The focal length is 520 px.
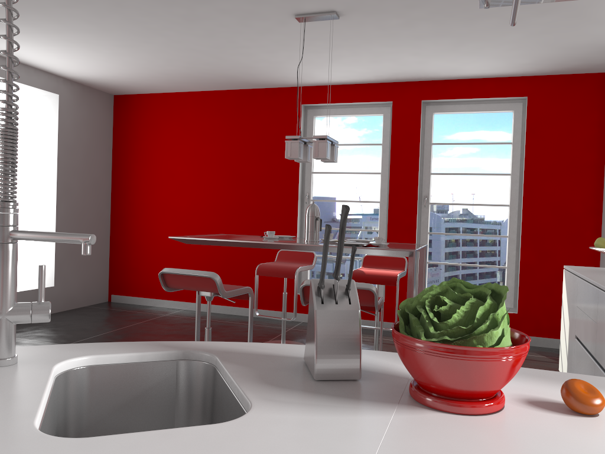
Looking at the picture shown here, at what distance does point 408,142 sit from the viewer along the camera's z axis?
17.8 feet

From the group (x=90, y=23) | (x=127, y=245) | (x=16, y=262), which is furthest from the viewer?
(x=127, y=245)

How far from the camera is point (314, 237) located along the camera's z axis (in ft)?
12.1

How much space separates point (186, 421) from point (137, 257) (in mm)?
5630

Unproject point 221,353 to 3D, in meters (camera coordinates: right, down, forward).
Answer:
(-0.17, 0.27, 1.14)

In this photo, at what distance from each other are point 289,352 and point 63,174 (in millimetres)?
5431

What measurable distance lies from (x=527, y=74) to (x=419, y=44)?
1.43m

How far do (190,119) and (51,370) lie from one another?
5.54 metres

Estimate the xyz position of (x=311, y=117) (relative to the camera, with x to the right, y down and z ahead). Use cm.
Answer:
(10, -122, 587)

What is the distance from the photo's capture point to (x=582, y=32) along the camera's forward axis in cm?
385

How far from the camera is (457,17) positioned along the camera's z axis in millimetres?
3655

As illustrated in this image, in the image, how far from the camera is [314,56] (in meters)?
4.68

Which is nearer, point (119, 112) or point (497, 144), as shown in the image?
point (497, 144)

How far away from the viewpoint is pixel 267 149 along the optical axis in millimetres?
5919

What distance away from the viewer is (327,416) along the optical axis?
80cm

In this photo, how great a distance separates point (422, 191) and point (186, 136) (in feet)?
9.30

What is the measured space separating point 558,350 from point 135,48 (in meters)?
4.76

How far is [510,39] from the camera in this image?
4.06 metres

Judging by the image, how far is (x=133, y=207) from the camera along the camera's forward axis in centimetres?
650

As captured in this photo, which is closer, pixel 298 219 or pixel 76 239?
pixel 76 239

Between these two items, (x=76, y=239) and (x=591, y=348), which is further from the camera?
(x=591, y=348)

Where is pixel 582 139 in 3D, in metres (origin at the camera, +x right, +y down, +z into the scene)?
(2.62, -0.82, 4.91)

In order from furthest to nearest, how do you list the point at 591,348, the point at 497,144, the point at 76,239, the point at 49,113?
the point at 49,113 > the point at 497,144 > the point at 591,348 > the point at 76,239
